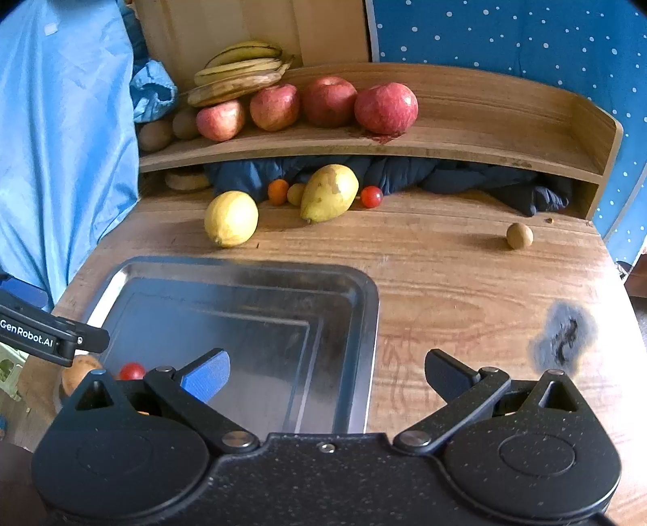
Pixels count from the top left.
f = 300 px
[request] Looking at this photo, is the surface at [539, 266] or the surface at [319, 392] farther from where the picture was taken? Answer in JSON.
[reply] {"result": "surface at [539, 266]"}
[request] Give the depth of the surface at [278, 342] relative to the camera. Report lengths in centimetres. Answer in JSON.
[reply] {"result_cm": 23.2}
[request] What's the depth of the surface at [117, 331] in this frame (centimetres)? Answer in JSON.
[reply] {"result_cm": 25.5}
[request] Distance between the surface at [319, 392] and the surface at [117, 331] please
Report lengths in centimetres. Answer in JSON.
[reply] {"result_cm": 22.0}
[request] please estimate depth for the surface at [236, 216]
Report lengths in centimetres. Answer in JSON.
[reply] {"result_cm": 28.2}
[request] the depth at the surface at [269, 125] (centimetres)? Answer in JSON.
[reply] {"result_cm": 33.3}
